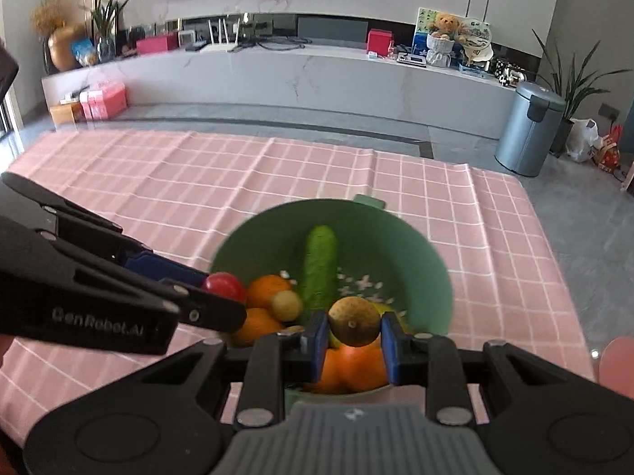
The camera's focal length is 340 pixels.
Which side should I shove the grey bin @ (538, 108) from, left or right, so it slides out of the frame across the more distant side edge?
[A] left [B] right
B
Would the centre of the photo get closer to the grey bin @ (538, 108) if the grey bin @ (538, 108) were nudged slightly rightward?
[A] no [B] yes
A
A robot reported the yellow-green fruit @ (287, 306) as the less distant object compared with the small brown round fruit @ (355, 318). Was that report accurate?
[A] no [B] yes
A
